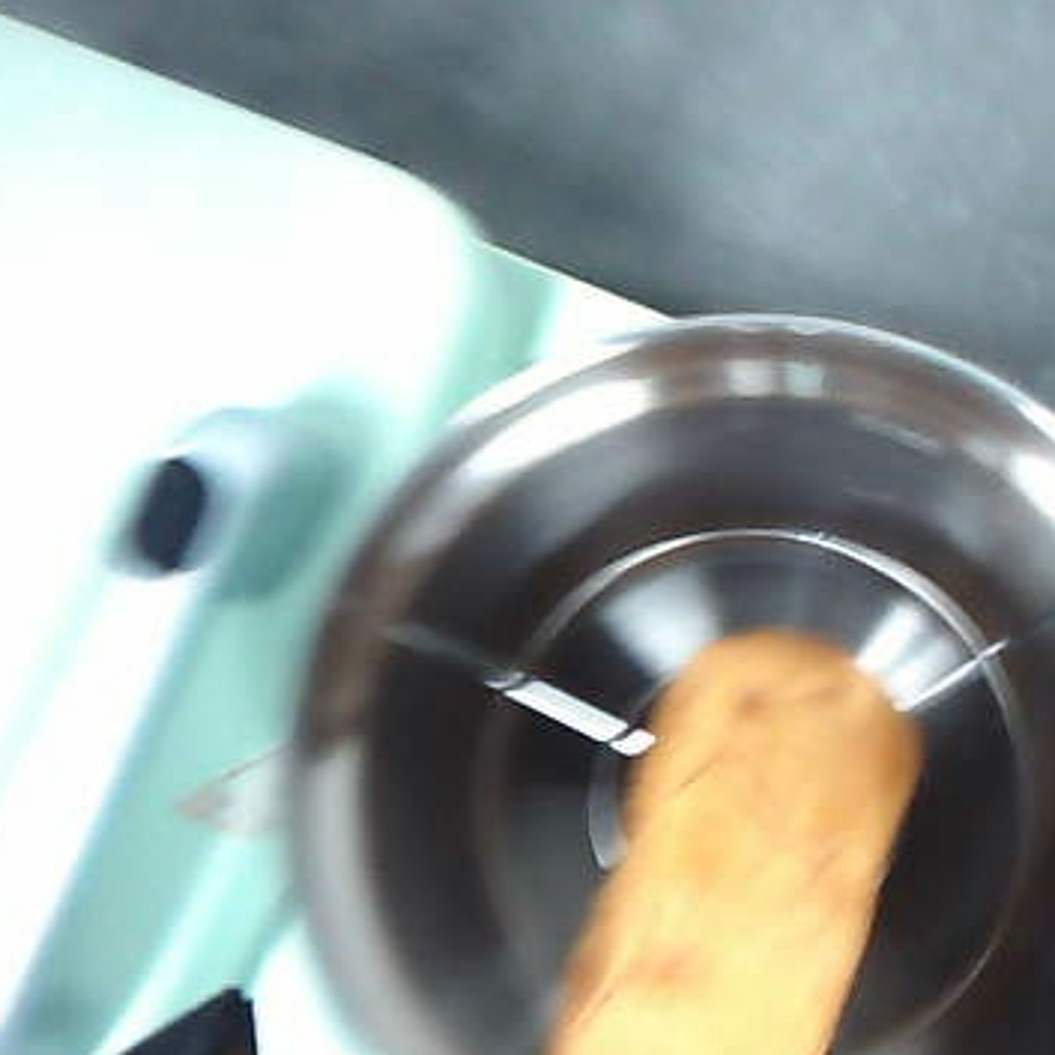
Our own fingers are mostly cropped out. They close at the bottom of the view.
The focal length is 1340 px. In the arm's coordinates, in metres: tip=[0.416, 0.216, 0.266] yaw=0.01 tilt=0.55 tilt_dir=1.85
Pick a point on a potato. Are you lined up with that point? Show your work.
Potato: at (742, 895)
Where the gripper would land: (744, 986)
Gap right in the image ≈ -0.001 m
Gap up in the image ≈ 0.015 m
Image right, in the arm's axes = (cos(yaw), sin(yaw)) = (cos(0.01), sin(0.01)) = (1.000, 0.010)
Image up, in the arm's axes = (-sin(yaw), cos(yaw)) = (-0.010, 1.000)
Move = gap right · image right + gap up · image up = -0.001 · (1.000, 0.010) + 0.015 · (-0.010, 1.000) = (-0.001, 0.015) m
New position = tip + move = (0.416, 0.216) + (-0.001, 0.015) = (0.415, 0.231) m
Distance to move = √((-0.001)² + 0.015²) = 0.015 m
Lined up (within 0.02 m)? 0.015 < 0.02, so yes
